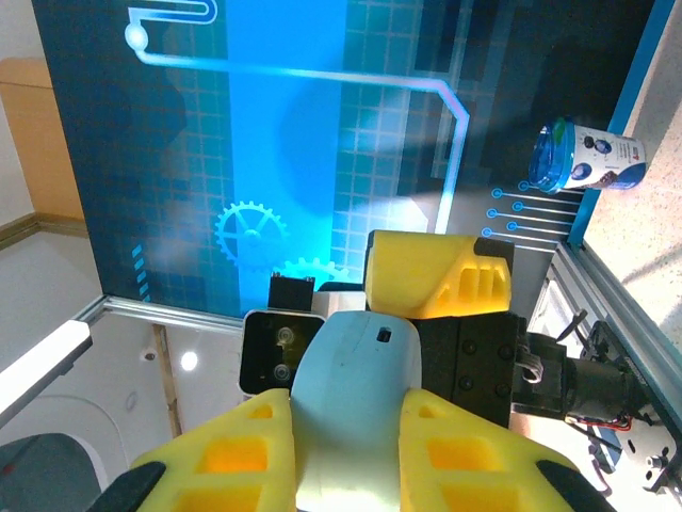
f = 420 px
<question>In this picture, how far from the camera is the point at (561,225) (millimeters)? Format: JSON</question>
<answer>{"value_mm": 708}</answer>
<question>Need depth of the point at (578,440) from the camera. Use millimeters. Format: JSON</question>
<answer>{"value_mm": 565}</answer>
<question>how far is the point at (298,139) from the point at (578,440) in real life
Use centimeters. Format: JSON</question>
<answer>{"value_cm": 62.3}</answer>
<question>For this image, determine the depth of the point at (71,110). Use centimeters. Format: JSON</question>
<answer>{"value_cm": 76.7}</answer>
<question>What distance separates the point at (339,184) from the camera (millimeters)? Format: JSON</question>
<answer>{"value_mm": 745}</answer>
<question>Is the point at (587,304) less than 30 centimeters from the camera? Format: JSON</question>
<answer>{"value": false}</answer>
